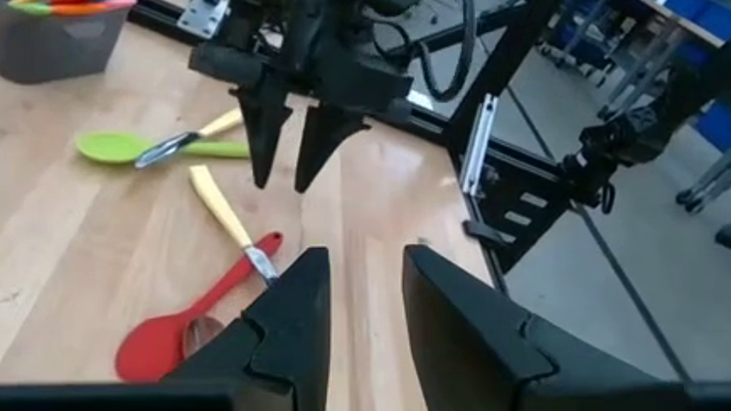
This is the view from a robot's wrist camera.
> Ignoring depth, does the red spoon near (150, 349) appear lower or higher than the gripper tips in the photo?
In the photo, the red spoon near (150, 349) appears lower than the gripper tips.
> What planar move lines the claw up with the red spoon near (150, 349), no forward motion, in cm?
That's 12.1cm left and 18.8cm down.
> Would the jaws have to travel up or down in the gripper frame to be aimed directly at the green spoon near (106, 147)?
It's down in the gripper's frame.
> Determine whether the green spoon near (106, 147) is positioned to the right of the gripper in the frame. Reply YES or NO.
NO
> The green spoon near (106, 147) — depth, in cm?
About 50.6cm from the camera.
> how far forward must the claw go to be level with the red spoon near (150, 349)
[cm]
It's 21.1cm.
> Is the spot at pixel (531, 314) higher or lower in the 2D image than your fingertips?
The spot at pixel (531, 314) is lower in the 2D image.
